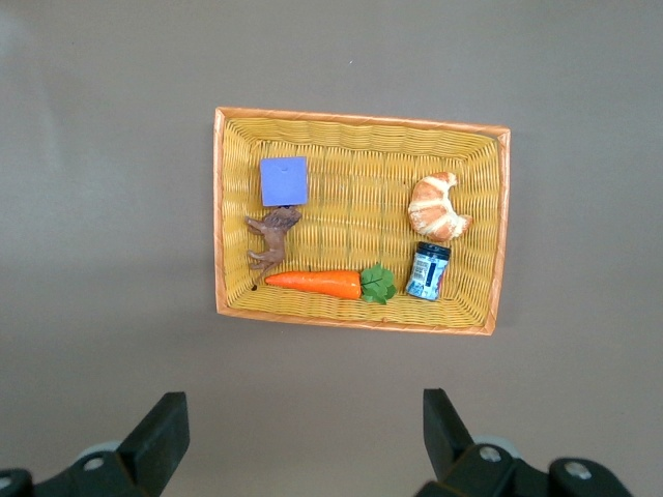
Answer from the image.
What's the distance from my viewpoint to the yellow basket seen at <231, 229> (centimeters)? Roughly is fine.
55 centimeters
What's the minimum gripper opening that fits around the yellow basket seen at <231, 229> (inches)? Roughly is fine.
11 inches
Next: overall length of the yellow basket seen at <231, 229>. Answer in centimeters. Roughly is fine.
39 centimeters
